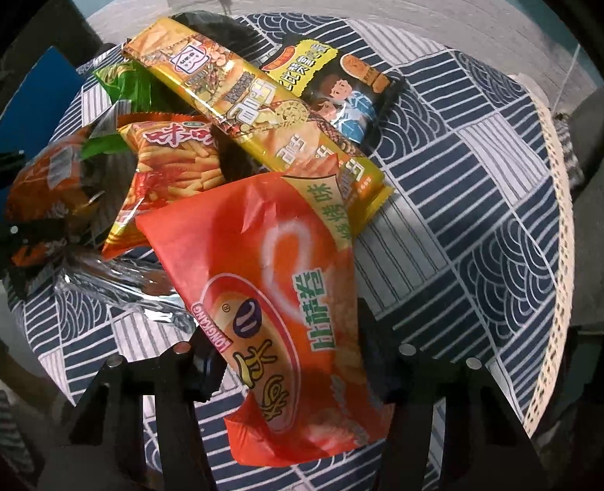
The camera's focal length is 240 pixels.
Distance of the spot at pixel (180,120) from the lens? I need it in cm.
10.9 cm
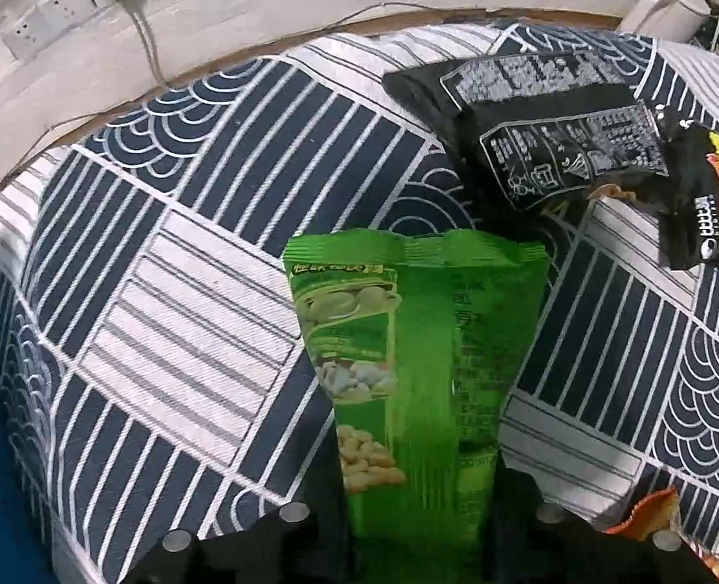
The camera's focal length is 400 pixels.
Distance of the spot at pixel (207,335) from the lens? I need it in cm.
13.4 cm
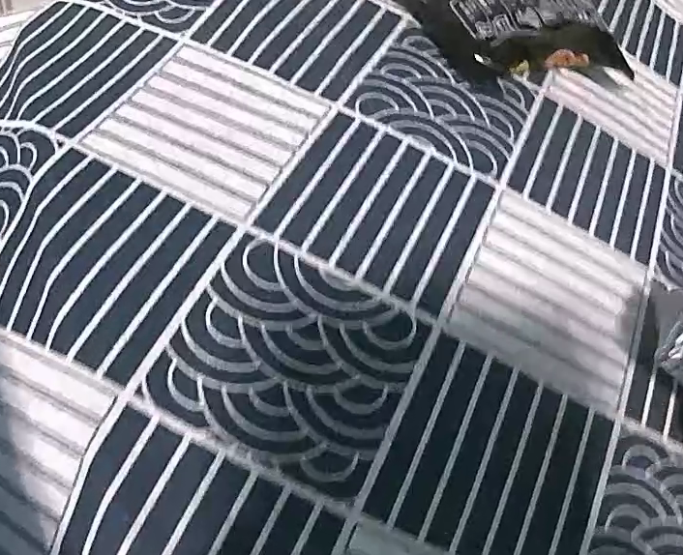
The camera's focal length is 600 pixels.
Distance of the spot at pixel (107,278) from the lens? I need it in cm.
18.2 cm
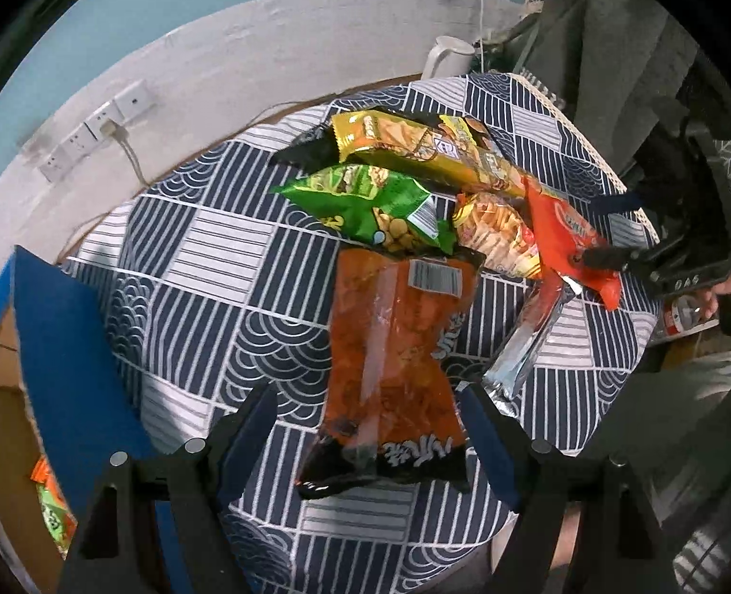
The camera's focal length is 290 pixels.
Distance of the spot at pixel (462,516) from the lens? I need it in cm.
15.6 cm
